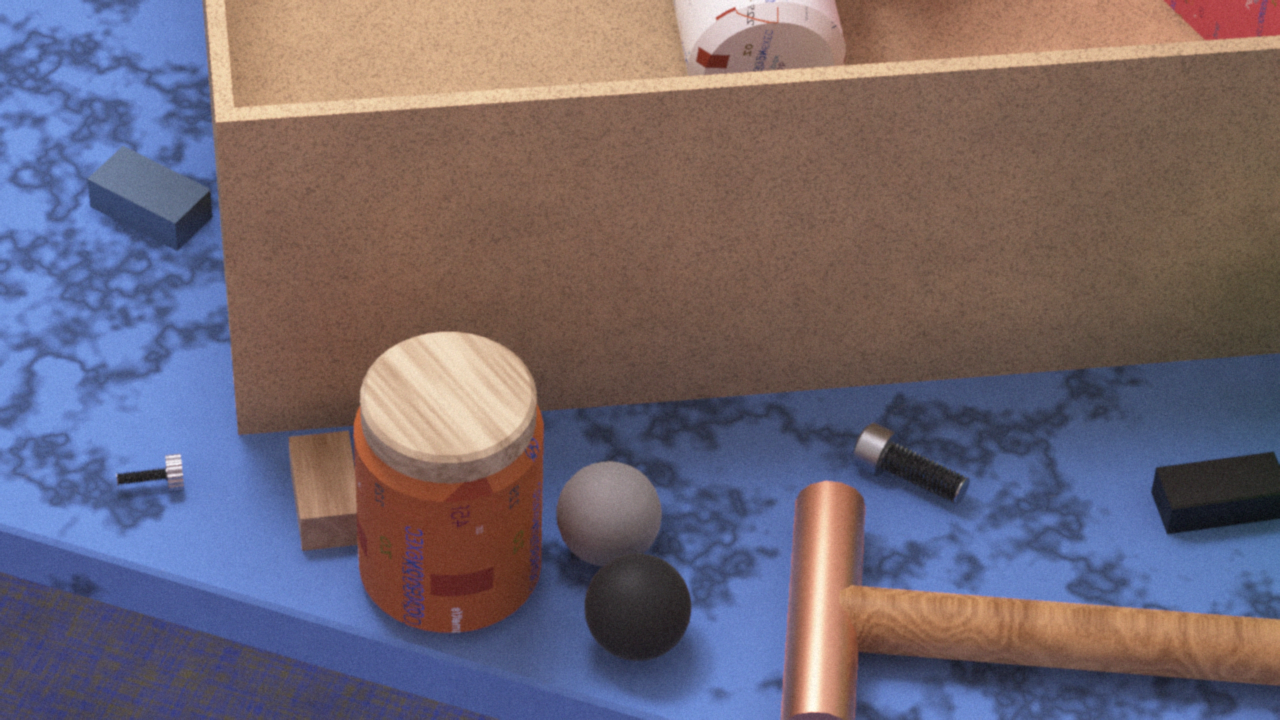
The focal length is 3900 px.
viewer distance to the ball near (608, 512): 1.46 m
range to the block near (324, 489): 1.48 m
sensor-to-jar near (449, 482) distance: 1.39 m
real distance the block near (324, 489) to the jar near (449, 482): 0.10 m
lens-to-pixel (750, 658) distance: 1.46 m
